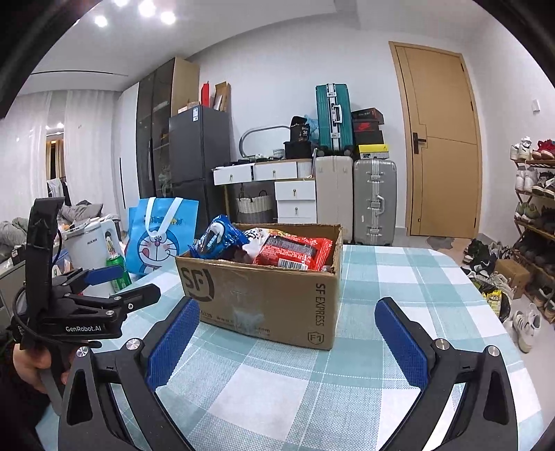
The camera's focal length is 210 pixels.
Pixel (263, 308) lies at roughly 0.23 meters from the camera.
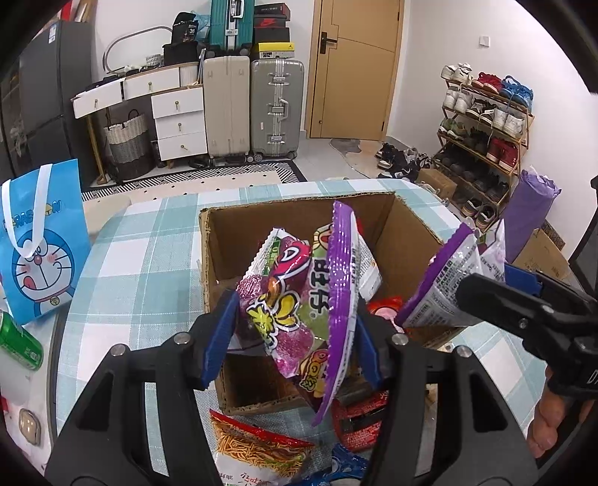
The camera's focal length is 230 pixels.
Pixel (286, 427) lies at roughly 0.14 meters from the camera.
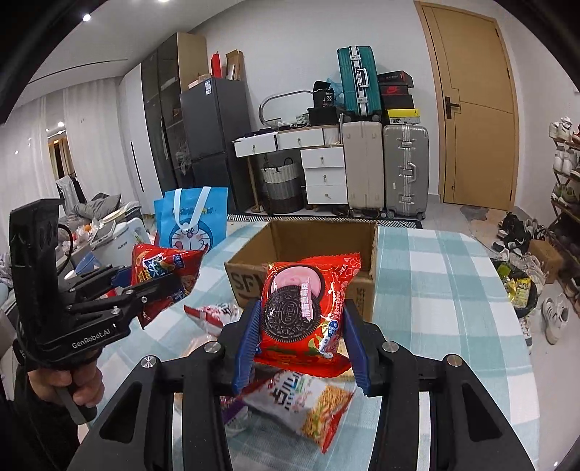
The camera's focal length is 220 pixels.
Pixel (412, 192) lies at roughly 1.63 meters from the camera.
